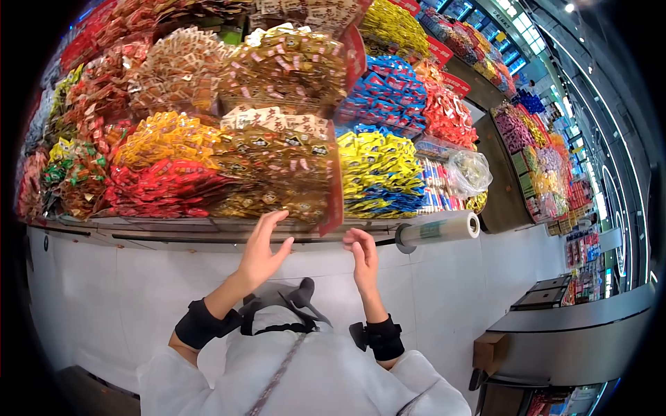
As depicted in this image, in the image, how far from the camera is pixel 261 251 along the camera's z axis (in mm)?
310

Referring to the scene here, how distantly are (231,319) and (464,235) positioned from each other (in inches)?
20.56

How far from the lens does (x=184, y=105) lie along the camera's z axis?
0.403 meters

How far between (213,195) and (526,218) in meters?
2.554

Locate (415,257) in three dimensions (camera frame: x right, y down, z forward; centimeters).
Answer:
(60.3, 35.5, 158.6)

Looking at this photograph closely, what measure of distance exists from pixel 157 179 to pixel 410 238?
2.158 ft

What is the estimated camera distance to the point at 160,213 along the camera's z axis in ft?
1.192

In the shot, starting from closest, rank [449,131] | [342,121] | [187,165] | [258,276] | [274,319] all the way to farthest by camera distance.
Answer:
[258,276]
[187,165]
[274,319]
[342,121]
[449,131]

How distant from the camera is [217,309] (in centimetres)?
27.8

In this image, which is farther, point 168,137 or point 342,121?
point 342,121

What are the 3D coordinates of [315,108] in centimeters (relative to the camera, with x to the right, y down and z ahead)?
(-6.1, -26.5, 49.6)

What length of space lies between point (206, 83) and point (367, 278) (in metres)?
0.532

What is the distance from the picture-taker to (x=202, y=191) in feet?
1.288

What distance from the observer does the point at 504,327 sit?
1.645m

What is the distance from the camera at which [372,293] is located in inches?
14.93

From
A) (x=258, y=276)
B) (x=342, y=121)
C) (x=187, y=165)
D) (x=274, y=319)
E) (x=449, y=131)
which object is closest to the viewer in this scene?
(x=258, y=276)

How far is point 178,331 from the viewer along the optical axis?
251mm

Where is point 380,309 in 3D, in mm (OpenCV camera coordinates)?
(79, 188, 382)

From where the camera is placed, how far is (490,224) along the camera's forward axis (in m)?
1.989

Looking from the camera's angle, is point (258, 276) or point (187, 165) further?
point (187, 165)

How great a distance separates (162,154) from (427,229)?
0.653 meters

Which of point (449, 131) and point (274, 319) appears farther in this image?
point (449, 131)

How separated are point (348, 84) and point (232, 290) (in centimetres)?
47.7
